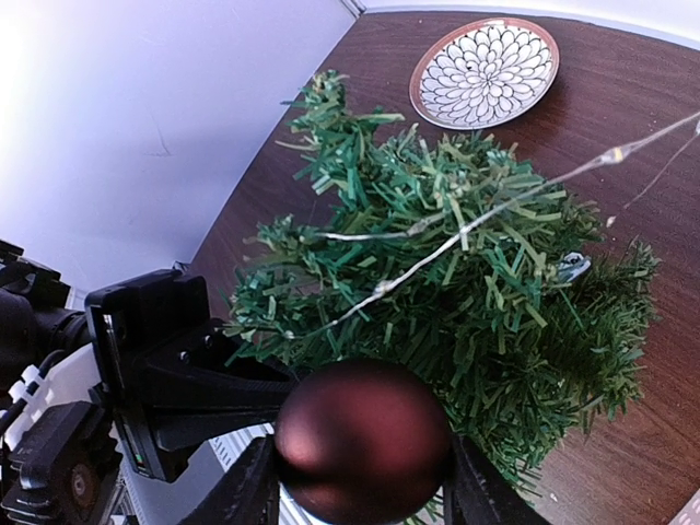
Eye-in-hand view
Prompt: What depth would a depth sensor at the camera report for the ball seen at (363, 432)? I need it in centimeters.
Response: 8.0 cm.

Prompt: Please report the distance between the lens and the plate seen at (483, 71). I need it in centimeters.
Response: 43.7 cm.

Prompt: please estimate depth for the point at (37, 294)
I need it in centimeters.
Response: 19.1 cm.

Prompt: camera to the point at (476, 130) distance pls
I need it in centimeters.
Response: 42.2 cm.

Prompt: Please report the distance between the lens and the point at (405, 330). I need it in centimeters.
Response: 12.5 cm.

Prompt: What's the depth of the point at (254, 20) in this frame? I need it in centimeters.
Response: 63.3 cm.

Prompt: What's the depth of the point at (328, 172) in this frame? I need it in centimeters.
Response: 11.2 cm.

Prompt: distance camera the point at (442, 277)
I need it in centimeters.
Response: 10.9 cm.

